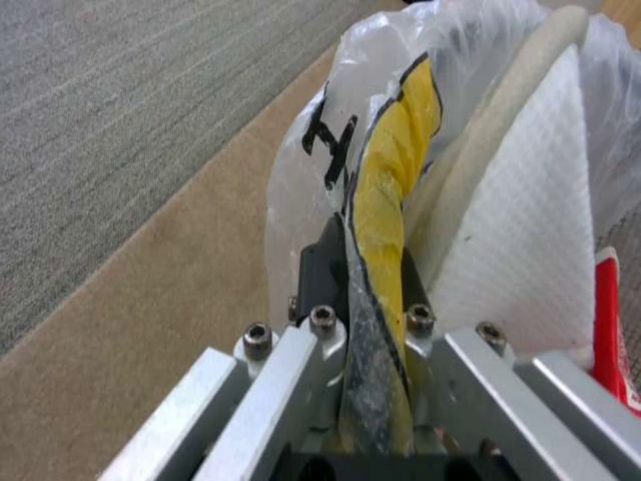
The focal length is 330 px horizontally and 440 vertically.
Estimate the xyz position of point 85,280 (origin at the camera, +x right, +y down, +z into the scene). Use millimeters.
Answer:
(-321, 42, 439)

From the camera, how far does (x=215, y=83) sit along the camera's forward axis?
0.704 meters

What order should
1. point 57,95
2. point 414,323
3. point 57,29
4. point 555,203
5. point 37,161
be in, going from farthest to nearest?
point 57,29
point 57,95
point 37,161
point 555,203
point 414,323

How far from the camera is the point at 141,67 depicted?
666 mm

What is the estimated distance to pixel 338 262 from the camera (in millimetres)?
118

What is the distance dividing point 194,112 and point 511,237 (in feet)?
2.088

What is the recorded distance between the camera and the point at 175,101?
0.646 m

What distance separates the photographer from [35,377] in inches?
14.65

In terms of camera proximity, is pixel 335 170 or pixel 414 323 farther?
pixel 335 170

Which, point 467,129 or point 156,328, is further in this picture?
point 156,328

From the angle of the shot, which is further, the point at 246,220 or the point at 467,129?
the point at 246,220

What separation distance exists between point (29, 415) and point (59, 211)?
0.733 ft

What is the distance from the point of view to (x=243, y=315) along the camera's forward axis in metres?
0.472

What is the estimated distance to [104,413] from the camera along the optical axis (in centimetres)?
37.3

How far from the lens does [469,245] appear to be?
5.49 inches

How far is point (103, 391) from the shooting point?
38.3cm

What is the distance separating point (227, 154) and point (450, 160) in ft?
1.752

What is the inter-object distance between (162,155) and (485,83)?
1.839ft

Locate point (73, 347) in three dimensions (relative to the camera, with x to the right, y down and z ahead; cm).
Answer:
(-30.5, 9.9, 39.6)

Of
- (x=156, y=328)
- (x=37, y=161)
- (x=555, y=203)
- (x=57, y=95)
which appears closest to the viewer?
(x=555, y=203)

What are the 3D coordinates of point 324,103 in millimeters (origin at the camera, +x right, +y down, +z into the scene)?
(1, -50, 159)

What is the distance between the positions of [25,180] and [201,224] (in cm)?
25.9

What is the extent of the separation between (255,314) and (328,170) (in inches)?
14.03
